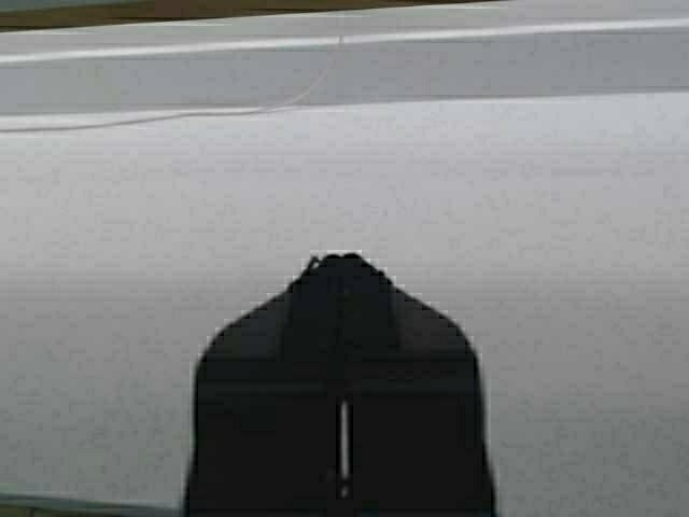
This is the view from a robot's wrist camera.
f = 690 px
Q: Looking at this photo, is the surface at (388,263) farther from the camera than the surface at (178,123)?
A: no
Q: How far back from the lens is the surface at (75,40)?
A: 80.0 cm
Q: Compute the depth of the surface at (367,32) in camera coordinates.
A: 74.7 cm
